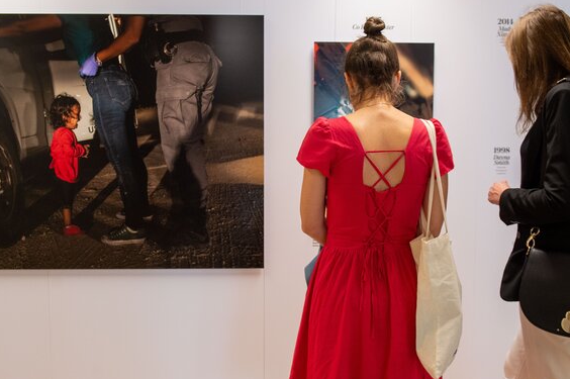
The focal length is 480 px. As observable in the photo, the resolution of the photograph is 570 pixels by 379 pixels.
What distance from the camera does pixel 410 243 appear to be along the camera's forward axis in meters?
1.58

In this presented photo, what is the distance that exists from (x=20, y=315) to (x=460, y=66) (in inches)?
109

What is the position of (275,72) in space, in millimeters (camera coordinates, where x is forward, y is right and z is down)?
(2601, -52, -625)

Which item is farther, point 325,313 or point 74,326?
point 74,326

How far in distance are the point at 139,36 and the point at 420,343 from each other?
6.52 ft

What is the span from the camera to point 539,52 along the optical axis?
1.65 meters

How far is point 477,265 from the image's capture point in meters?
2.74

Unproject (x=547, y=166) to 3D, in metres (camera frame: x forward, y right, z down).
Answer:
(1.54, 0.82, -0.07)

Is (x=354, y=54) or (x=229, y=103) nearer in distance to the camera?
(x=354, y=54)

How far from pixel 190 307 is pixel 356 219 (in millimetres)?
1433

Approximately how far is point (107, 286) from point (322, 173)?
5.41 ft

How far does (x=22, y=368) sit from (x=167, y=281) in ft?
3.07

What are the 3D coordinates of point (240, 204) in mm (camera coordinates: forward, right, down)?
(2591, -242, 82)

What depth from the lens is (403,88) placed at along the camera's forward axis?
8.57 ft

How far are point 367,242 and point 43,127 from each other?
1854 mm

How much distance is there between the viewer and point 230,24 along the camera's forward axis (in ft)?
8.26

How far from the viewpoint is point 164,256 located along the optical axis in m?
2.59

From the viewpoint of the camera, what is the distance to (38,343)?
2614 millimetres

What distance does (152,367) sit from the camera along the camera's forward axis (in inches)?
104

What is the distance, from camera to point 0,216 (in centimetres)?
253

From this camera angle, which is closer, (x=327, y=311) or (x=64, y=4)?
(x=327, y=311)
